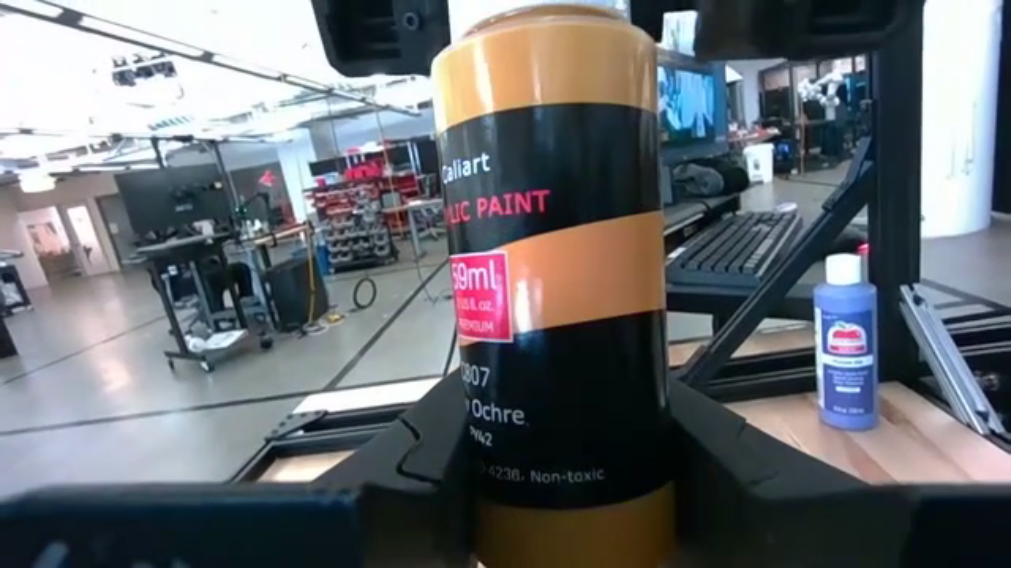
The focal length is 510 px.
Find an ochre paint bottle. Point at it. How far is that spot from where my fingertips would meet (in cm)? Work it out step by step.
Where the fingertips would meet: at (557, 378), depth ≈ 11.0 cm
Ochre paint bottle: at (545, 73), depth ≈ 6.7 cm
Forward = object depth - fingertip depth = 6.7 - 11.0 = -4.3 cm
Right of the fingertips ≈ -0.5 cm
Down from the fingertips ≈ -4.7 cm
Distance = √(forward² + right² + down²) = √((-4.3)² + (-0.5)² + (-4.7)²) = 6.4 cm
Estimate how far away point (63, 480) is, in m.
2.470
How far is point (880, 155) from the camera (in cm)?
47.5
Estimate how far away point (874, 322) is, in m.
0.459
